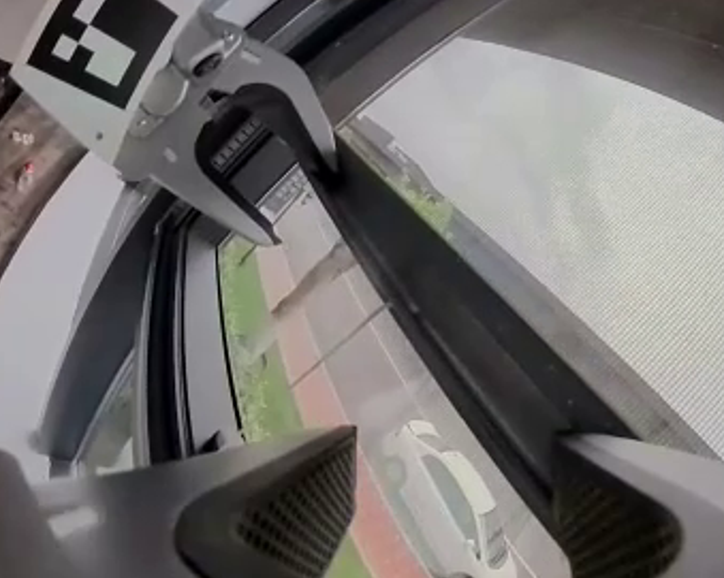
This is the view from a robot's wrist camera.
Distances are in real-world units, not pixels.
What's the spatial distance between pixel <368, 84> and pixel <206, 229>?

31.0 cm.

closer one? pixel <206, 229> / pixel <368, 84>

Pixel <368, 84>.

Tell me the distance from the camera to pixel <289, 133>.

20.5 cm.

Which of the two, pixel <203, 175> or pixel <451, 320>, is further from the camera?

Pixel <203, 175>.

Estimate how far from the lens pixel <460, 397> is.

9.8 cm.

